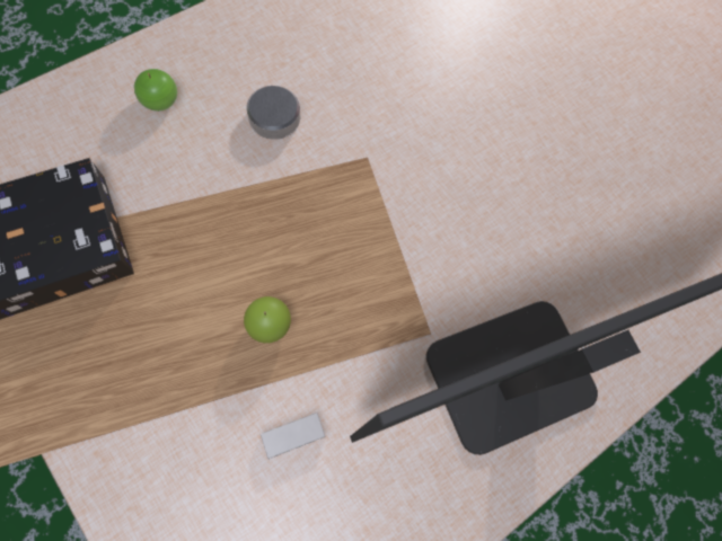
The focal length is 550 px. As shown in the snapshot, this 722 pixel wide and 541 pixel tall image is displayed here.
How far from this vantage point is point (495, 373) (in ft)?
1.069

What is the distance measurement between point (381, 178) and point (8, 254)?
0.544 metres

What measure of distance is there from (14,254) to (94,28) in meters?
1.239

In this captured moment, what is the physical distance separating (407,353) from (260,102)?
46.2 cm

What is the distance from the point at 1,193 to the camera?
77.8 centimetres

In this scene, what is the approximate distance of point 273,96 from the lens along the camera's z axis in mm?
892

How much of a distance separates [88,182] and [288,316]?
0.345m

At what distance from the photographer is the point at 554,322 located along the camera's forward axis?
82.6 centimetres

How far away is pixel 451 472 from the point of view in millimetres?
756

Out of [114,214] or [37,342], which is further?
[114,214]

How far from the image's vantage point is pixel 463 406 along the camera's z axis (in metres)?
0.777

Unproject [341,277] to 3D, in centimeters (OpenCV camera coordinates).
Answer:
(-2.9, 1.1, 83.6)

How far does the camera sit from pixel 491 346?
80.8cm

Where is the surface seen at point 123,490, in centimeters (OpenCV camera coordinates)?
(-30.8, 28.7, 72.2)

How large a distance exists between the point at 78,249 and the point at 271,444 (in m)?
0.373

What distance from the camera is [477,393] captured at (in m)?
0.784

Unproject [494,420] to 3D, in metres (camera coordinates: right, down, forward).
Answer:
(0.189, 0.212, 0.773)

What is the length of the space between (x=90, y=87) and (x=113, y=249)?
12.95 inches

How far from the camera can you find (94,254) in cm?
75.8
